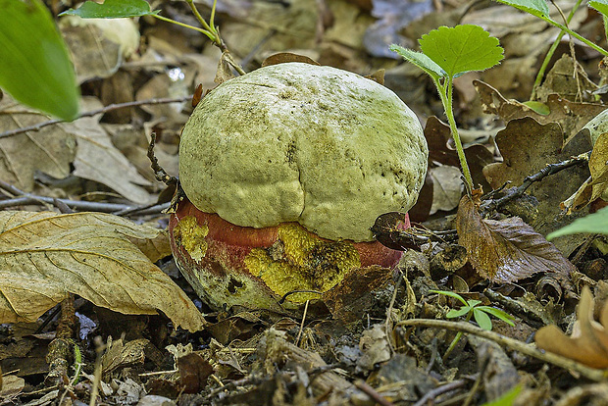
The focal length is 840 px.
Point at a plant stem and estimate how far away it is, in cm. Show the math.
Pixel: (454, 128)
Edges: (438, 79), (470, 194)
Span in pixels = √((470 - 438)² + (194 - 79)²) = 119 px
Real span ≈ 6.0 cm
Depth = focal length × real span / span in pixels = 840 × 6.0 / 119 = 42.4 cm
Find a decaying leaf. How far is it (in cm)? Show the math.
Pixel: (532, 159)
Edges: (518, 119), (574, 248)
Span in pixels = √((574 - 518)² + (248 - 119)²) = 141 px
Real span ≈ 7.7 cm
Depth = focal length × real span / span in pixels = 840 × 7.7 / 141 = 45.9 cm
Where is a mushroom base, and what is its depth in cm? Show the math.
Pixel: (263, 261)
Edges: (173, 251), (394, 265)
Span in pixels = √((394 - 173)² + (265 - 251)²) = 221 px
Real span ≈ 10.8 cm
Depth = focal length × real span / span in pixels = 840 × 10.8 / 221 = 41.0 cm
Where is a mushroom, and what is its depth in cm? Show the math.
Pixel: (291, 182)
Edges: (187, 279), (391, 92)
Span in pixels = √((391 - 187)² + (279 - 92)²) = 277 px
Real span ≈ 13.2 cm
Depth = focal length × real span / span in pixels = 840 × 13.2 / 277 = 40.0 cm
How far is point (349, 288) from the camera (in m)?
0.401
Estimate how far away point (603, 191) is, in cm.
41.5
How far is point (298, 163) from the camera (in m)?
0.390
